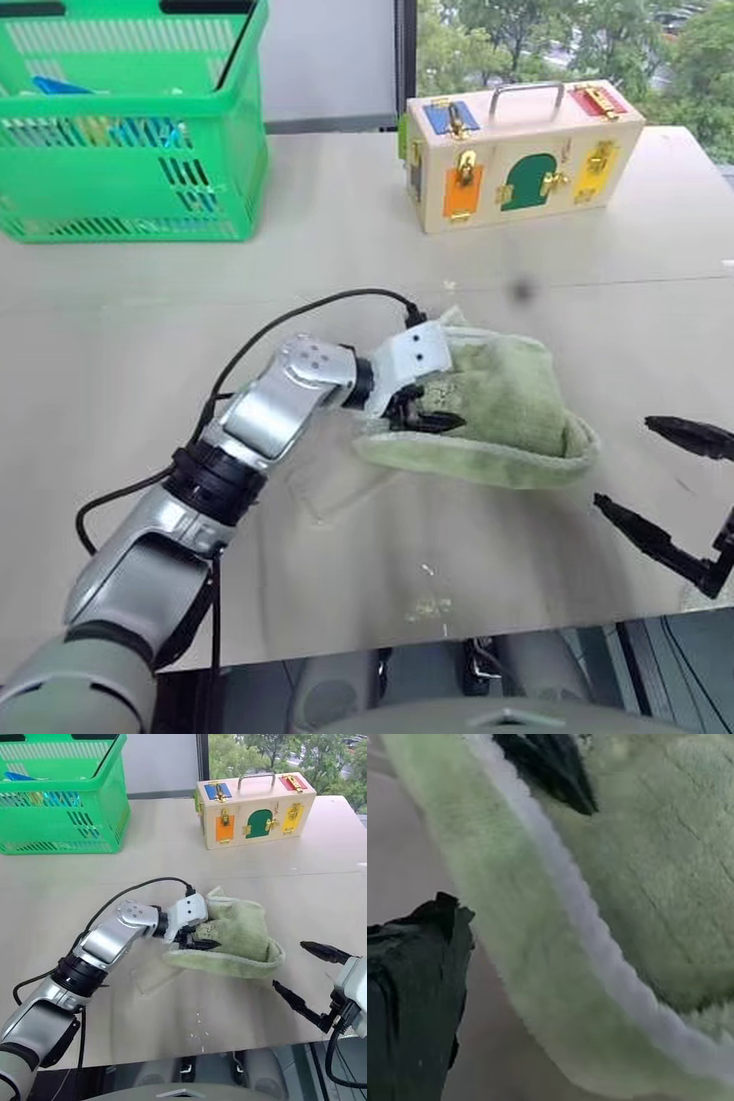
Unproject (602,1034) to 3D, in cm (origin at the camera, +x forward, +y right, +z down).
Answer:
(15.8, 1.3, 2.7)

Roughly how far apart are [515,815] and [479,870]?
0.060 feet

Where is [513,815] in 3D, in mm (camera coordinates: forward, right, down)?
(173, -9, -26)

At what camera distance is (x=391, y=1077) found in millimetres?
75

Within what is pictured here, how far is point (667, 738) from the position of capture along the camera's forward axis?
19.6 cm

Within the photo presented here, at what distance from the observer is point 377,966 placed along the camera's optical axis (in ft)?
0.256

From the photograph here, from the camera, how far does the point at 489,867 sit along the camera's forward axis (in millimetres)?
178

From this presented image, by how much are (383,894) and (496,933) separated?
0.043 metres

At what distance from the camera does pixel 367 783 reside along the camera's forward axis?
226 mm

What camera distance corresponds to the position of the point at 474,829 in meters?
0.183

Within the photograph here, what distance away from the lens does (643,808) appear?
0.181 m

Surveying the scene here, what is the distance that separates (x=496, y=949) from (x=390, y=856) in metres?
0.053

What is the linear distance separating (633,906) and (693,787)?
0.119 ft

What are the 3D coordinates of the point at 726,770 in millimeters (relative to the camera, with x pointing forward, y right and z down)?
(175, 47, -39)

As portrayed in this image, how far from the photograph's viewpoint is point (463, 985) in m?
0.103

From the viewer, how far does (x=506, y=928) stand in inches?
6.79

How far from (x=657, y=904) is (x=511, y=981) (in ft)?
0.134
